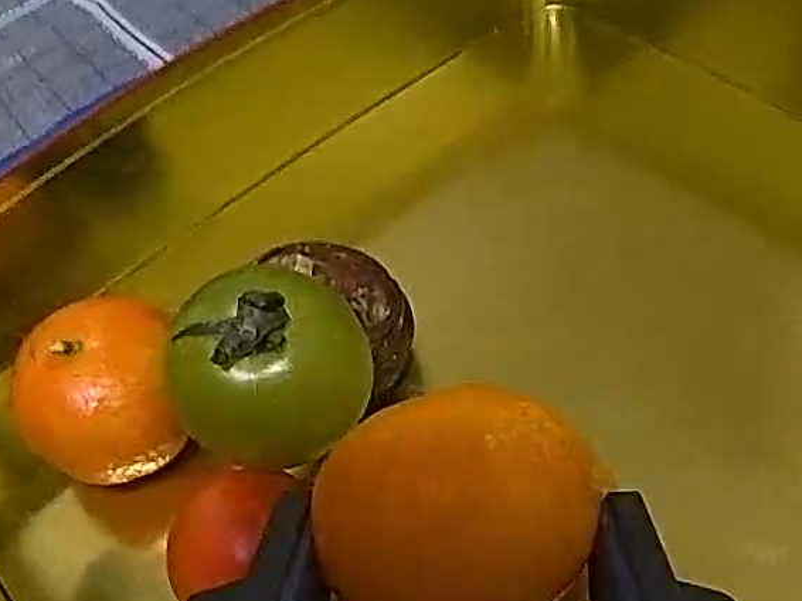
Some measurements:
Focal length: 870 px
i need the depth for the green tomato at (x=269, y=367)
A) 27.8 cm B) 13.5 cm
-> B)
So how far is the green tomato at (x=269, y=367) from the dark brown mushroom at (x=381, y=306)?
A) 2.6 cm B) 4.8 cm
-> B)
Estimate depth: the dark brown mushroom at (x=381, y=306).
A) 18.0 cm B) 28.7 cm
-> A)
